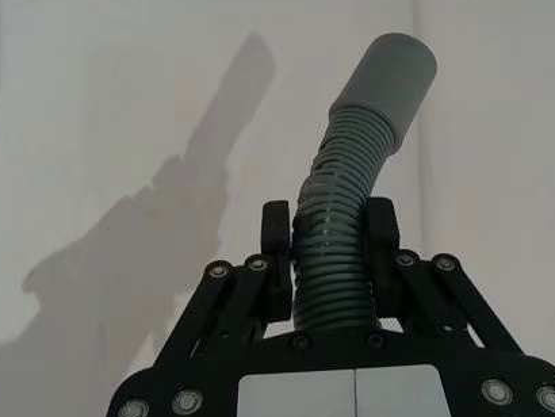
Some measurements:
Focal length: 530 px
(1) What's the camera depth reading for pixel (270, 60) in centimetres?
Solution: Close to 25.8 centimeters.
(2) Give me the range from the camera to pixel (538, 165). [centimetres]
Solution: I'd estimate 49.3 centimeters.
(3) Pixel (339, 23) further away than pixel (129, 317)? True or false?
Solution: True.
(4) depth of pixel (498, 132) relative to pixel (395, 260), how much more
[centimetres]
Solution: Approximately 36.0 centimeters.
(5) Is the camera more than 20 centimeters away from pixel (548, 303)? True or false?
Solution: True.
